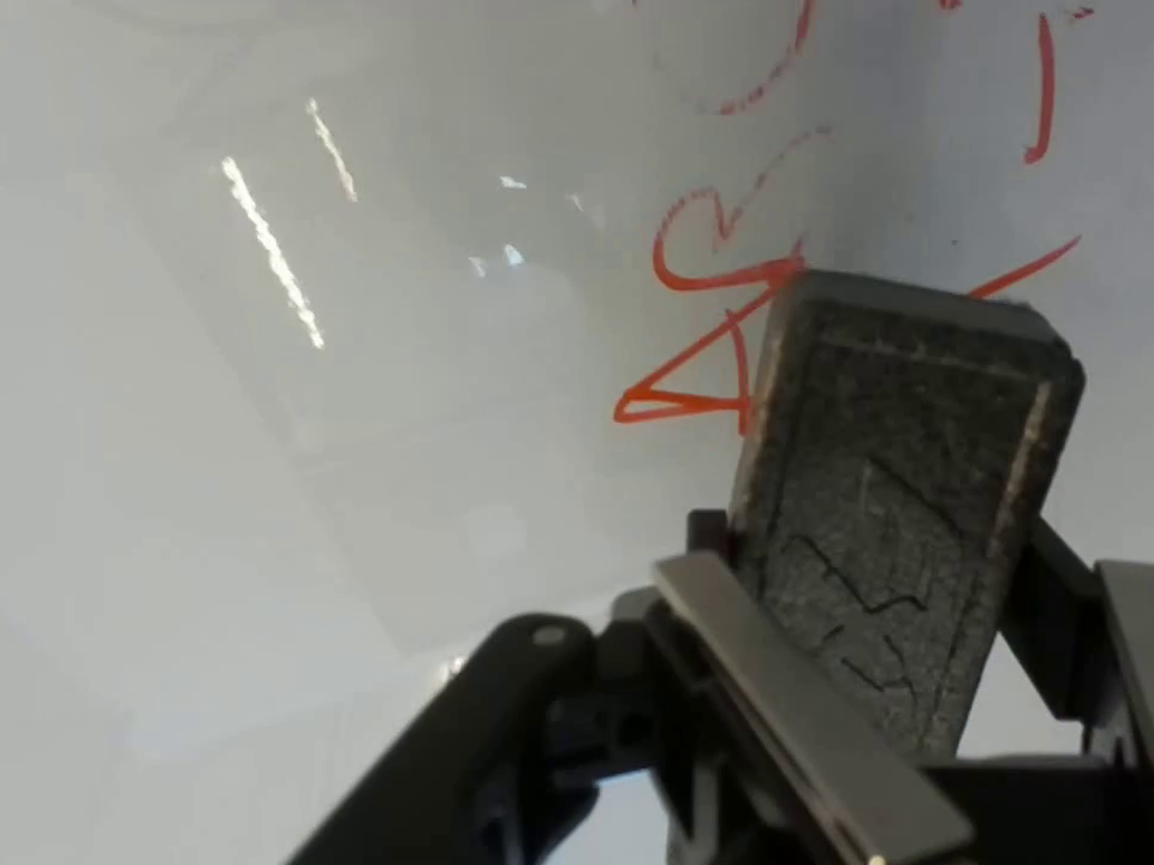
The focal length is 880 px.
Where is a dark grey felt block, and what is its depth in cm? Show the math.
Location: (892, 482)
Edges: (740, 460), (1020, 550)
Size in pixels = √((1020 - 740)² + (550 - 460)²) = 294 px
Actual size ≈ 4.7 cm
Distance from the camera = focal length × actual size / size in pixels = 880 × 4.7 / 294 = 14.1 cm
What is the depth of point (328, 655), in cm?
26.8
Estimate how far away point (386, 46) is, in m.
0.19
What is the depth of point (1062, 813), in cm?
8.6
